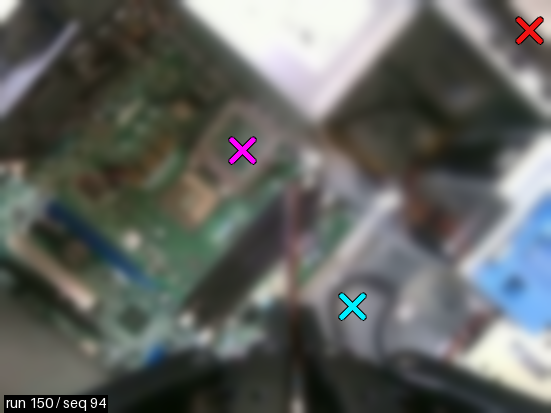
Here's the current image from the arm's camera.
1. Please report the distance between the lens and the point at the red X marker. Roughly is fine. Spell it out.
Eight inches.
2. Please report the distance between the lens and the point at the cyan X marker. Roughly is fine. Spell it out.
Sixteen inches.
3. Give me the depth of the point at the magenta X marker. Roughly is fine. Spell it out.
Fourteen inches.
